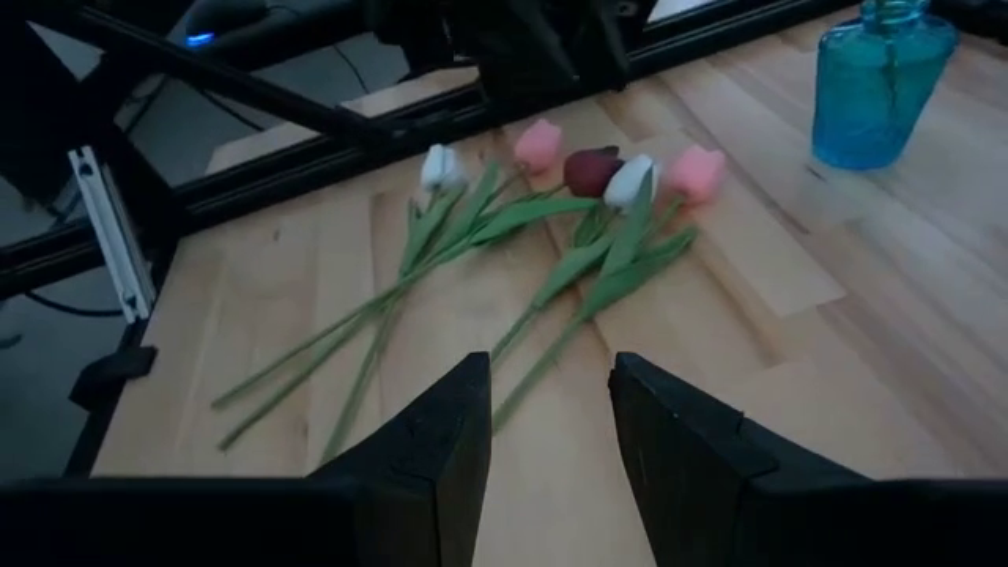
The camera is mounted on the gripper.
(1) To find the blue vase in a copy of this photo flipped top-to-bottom, should you look on the left or right?
Solution: right
(2) If a sheet slid horizontally across the camera's lens and covered the blue vase before the white tulip at [443, 172], which side did it come in from, right or left?
Solution: right
(3) If the items were listed from top to bottom as they appear in the image, would the blue vase come after the maroon tulip at [592, 166]?
Solution: no
(4) Treating the image as a 2D array with row 0 at the bottom, is the blue vase in a higher-numbered row than the pink tulip at [537, 147]?
Solution: yes
